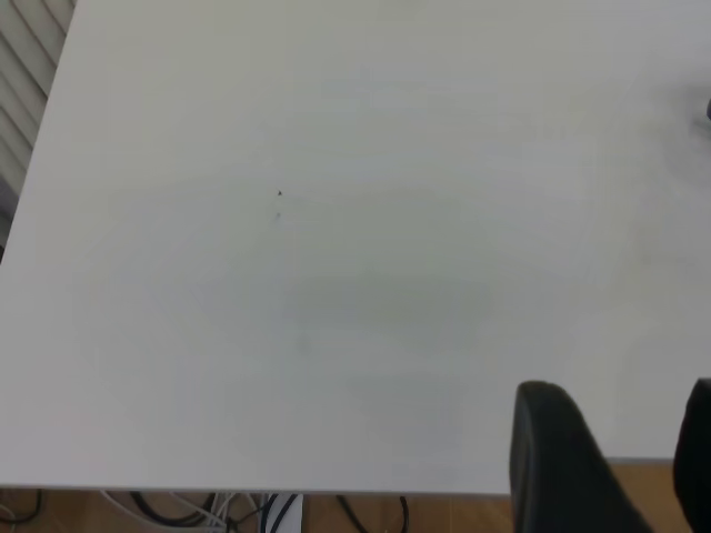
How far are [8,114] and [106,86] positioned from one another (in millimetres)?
252

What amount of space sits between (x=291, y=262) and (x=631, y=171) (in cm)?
28.6

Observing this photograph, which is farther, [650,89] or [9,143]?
[9,143]

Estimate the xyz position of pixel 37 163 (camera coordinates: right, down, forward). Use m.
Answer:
(-0.288, -0.099, 0.609)

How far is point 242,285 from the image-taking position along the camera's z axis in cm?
53.8

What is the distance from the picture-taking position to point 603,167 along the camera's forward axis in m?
0.56

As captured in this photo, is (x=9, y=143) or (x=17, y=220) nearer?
(x=17, y=220)

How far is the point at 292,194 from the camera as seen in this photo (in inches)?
22.53

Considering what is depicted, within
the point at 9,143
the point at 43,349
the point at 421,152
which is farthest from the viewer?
the point at 9,143

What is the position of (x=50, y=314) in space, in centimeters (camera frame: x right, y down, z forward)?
(-24.5, 3.1, 53.9)

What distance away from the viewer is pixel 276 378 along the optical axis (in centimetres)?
50.2

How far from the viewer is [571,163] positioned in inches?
22.28

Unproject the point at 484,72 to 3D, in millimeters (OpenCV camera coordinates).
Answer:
(109, -182, 616)

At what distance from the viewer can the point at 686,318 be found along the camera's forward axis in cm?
50.0

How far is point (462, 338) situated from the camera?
505mm

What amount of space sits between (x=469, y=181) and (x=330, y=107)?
0.478ft

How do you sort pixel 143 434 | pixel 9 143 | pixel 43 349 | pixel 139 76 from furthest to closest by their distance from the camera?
pixel 9 143 > pixel 139 76 > pixel 43 349 > pixel 143 434

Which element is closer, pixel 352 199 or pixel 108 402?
pixel 108 402

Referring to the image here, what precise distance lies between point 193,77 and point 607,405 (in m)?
0.46

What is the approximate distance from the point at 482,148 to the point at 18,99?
23.00 inches

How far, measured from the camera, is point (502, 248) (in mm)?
536

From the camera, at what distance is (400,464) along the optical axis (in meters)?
0.47

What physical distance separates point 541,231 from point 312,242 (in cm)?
18.3
